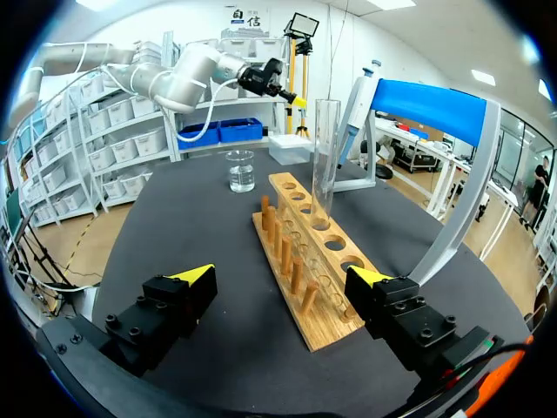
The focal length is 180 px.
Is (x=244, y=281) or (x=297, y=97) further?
(x=297, y=97)

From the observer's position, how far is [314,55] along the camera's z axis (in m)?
1.850

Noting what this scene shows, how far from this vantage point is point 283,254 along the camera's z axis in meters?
0.199

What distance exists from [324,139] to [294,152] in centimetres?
42.3

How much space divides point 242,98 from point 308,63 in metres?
1.054

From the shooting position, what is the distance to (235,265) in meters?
0.245

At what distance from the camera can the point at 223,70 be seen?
1.208 ft

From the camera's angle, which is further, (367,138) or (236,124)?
(236,124)

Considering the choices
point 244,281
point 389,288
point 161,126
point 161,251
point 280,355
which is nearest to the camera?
point 389,288

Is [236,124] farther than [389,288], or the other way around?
[236,124]

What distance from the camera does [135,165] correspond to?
1.657m

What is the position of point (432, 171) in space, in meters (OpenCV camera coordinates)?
(3.018, -0.628, 2.748)

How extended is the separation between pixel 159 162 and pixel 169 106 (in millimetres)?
1862

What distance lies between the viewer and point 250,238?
29.4cm

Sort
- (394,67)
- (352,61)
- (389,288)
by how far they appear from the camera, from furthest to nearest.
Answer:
(394,67), (352,61), (389,288)

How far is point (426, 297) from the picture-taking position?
0.576 ft

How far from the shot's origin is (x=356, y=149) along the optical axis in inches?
109.30

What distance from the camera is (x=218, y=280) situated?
22.1cm

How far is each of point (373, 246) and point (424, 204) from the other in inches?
87.21

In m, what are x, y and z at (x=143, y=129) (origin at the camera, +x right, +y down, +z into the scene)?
(-1.686, -0.896, 1.621)

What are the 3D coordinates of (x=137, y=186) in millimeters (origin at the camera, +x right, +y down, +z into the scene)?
(-1585, -180, 1543)

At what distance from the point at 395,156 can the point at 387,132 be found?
137.6cm

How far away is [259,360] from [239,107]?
235.0 centimetres
